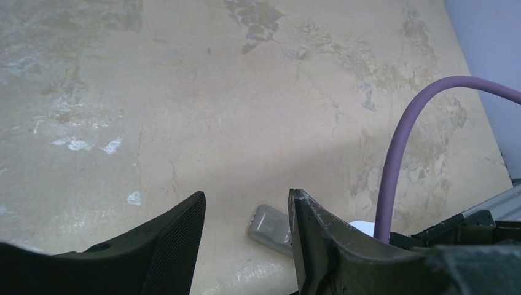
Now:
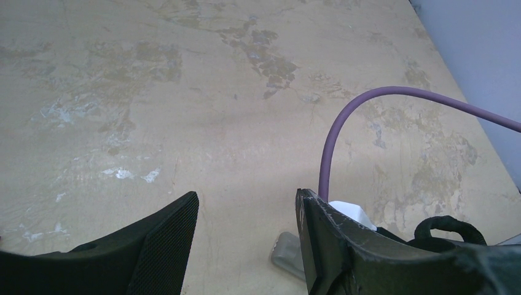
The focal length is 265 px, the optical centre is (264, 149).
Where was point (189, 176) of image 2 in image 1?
[156, 146]
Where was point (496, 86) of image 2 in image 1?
[498, 42]
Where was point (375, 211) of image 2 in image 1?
[359, 178]
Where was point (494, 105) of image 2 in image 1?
[492, 63]
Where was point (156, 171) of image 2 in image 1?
[118, 140]
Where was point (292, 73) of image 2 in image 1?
[276, 22]
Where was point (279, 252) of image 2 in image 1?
[257, 226]
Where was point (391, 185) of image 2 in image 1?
[377, 151]
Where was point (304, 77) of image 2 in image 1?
[290, 27]
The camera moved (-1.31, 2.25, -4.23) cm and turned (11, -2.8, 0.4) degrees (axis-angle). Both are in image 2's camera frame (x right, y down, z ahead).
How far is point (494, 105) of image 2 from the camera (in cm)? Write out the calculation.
Match in image 1: (492, 63)
Lens distortion: small
Corrected for the turn = (492, 63) rotated by (-11, 2.8, -0.4) degrees = (504, 112)
Disparity in x = 504 - 494 = 10 px
Pixels from centre = 504 - 264 = 240 px
Depth = (focal length · move right - pixels from centre · move ahead) / disparity = (265 · (-1.31) - 240 · (-4.23)) / 10 = (-347.15 - (-1015.2)) / 10 = 668.05 / 10 = 66.8 cm
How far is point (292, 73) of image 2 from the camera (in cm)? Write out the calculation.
Match in image 1: (276, 22)
Lens distortion: small
Corrected for the turn = (276, 22) rotated by (-11, 2.8, -0.4) degrees = (287, 80)
Disparity in y = 80 - 73 = 7 px, too small to triangulate
Depth ≈ 52.8 cm
